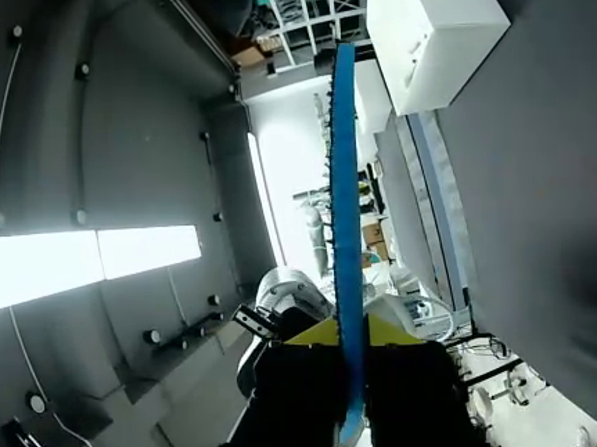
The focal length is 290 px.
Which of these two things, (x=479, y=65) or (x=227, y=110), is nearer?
(x=479, y=65)

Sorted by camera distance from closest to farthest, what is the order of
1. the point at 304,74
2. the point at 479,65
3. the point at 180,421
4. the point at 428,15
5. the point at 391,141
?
the point at 428,15 → the point at 479,65 → the point at 391,141 → the point at 180,421 → the point at 304,74

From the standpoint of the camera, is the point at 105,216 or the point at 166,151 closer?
the point at 105,216

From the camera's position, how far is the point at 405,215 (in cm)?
172.4

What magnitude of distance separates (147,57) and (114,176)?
181.4 centimetres

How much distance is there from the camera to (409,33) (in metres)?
0.508

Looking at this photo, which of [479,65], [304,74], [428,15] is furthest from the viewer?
[304,74]

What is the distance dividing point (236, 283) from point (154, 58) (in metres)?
3.887

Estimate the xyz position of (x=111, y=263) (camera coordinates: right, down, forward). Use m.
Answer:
(-1.186, 0.259, 1.539)

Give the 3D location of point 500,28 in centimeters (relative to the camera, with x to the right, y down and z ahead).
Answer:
(28.8, -29.8, 28.3)

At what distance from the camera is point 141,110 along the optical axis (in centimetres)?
326.8

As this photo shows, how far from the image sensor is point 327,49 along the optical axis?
409.8 cm

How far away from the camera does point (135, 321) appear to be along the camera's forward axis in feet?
8.323

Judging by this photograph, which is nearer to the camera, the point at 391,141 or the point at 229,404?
the point at 391,141

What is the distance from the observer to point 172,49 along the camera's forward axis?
329.5 centimetres

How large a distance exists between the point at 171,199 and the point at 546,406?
4721 mm

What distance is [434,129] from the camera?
2.567ft

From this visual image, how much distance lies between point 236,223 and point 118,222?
8.507 feet

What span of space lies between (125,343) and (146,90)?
10.269ft

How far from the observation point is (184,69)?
388.1 centimetres

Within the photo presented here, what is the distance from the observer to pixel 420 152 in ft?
3.606

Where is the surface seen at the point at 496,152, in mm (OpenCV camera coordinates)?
(383, -138, 461)

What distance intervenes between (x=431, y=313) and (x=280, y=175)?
3488 mm
